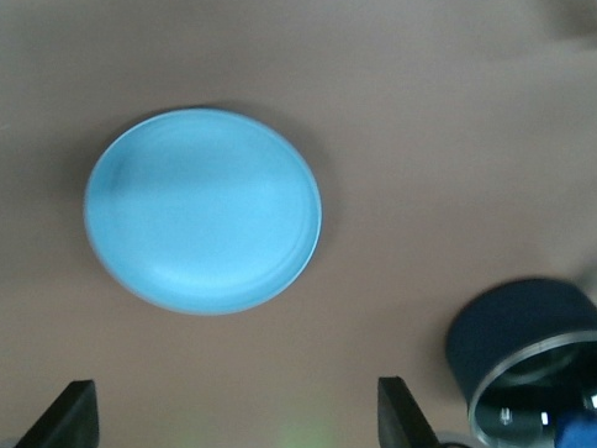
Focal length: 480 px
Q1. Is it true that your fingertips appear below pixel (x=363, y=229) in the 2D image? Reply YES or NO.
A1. YES

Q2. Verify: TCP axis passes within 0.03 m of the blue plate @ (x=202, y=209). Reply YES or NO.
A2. NO

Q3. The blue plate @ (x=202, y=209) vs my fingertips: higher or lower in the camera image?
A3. higher

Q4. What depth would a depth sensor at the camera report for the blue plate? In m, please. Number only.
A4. 0.422

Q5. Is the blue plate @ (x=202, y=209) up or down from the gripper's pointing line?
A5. up

